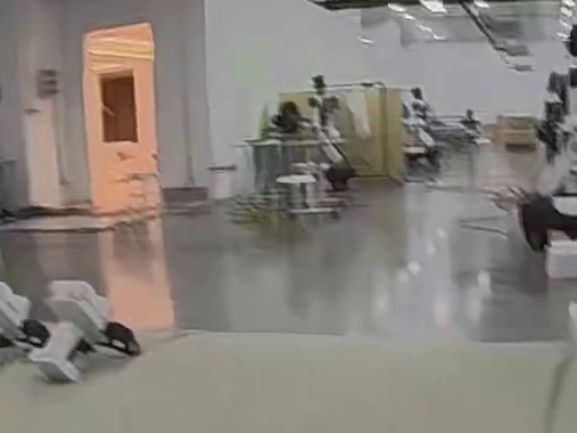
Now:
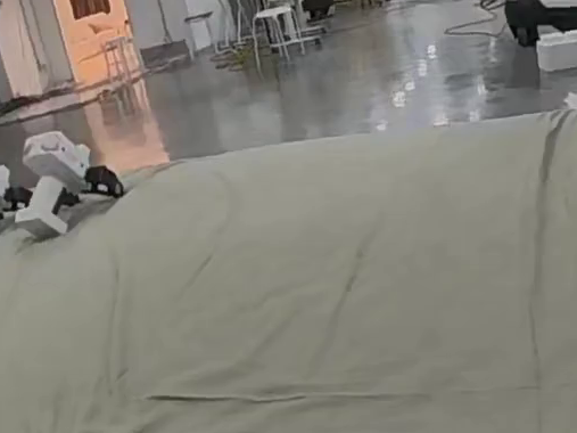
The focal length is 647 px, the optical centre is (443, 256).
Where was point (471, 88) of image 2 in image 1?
[477, 282]
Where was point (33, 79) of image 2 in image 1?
[54, 192]
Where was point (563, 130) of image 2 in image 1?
[572, 365]
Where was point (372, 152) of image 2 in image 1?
[384, 360]
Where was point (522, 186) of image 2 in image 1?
[528, 421]
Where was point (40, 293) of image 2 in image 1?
out of view
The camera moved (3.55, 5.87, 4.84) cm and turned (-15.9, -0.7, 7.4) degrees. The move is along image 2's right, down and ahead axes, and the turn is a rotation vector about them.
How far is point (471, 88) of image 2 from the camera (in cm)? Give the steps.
In image 1: (477, 282)
Lens distortion: small
Corrected for the turn = (477, 282) rotated by (15.9, 0.7, -7.4) degrees = (477, 95)
Disparity in y = 95 - 88 = 7 px, too small to triangulate
Depth ≈ 352.3 cm
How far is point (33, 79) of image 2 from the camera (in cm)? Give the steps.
In image 1: (54, 192)
Lens distortion: too large to triangulate
Depth ≈ 654.2 cm
